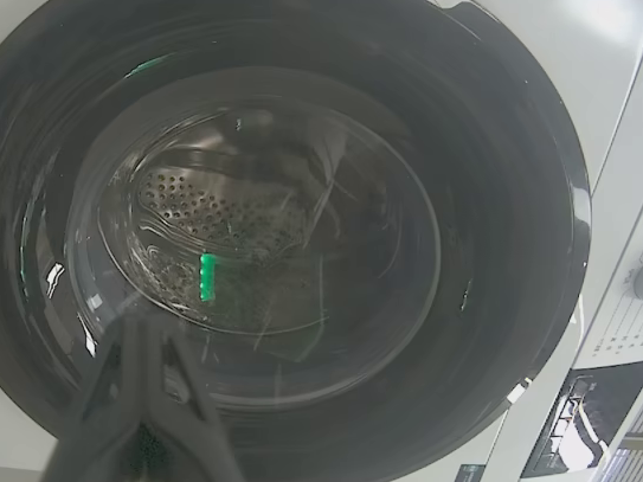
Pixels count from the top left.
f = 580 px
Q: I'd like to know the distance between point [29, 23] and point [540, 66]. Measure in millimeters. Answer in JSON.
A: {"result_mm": 300}
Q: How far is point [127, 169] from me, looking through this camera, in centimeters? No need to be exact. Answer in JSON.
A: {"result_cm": 44}
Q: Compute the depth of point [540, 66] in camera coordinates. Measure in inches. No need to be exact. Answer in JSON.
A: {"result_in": 15}
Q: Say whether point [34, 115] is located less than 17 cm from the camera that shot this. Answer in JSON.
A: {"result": false}
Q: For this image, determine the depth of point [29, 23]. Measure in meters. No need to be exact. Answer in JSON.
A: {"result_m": 0.32}
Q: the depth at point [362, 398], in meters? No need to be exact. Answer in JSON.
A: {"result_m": 0.53}
